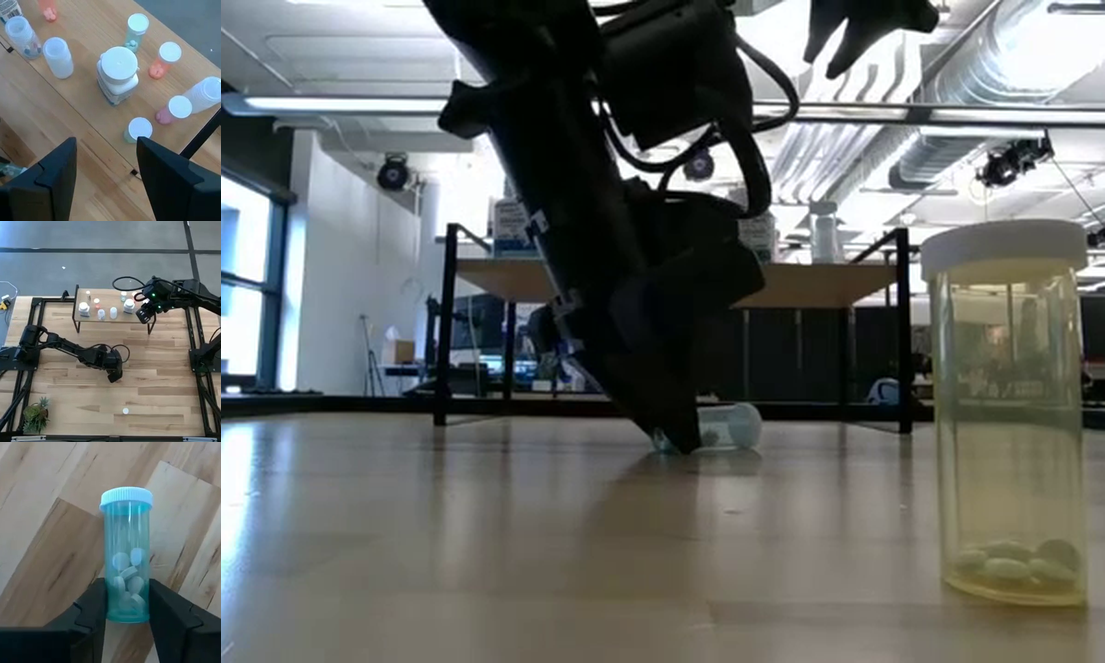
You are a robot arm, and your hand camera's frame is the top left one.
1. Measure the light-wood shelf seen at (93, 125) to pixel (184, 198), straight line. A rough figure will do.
0.22 meters
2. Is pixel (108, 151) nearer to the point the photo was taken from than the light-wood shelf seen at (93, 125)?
no
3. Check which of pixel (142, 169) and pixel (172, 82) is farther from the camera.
pixel (172, 82)
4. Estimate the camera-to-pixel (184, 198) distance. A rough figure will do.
0.07 meters
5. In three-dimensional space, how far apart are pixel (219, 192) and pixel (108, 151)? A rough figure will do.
0.37 meters
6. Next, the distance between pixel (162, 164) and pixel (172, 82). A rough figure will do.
0.24 meters
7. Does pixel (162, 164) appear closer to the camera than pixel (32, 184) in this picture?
no
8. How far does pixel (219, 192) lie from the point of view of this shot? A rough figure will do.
0.05 meters
